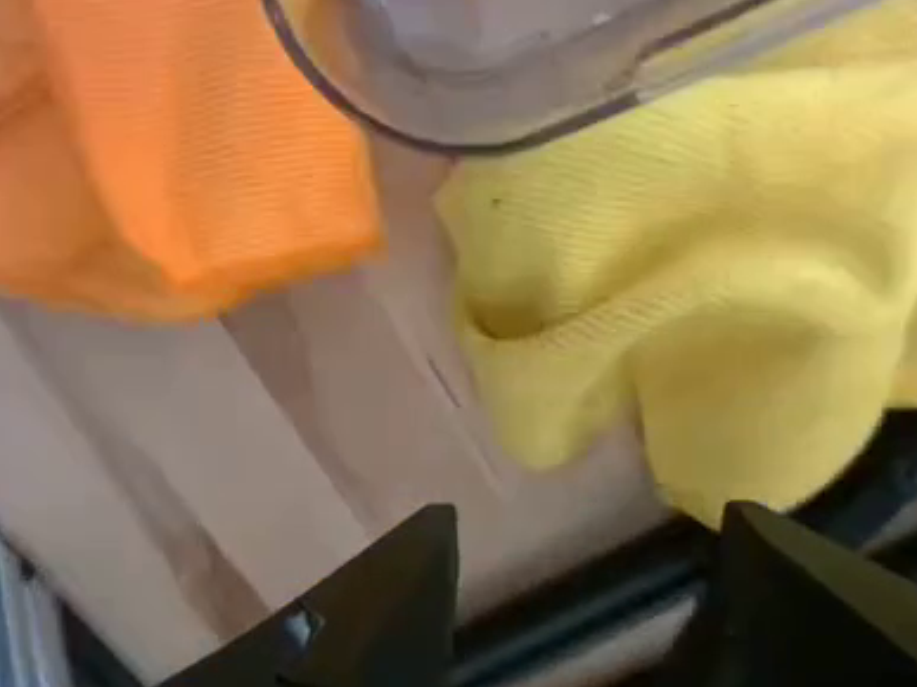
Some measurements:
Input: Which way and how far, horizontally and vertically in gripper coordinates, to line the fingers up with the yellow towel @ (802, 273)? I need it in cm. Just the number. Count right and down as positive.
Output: 5.1, -2.3
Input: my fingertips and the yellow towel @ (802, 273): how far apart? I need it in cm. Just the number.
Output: 10.2
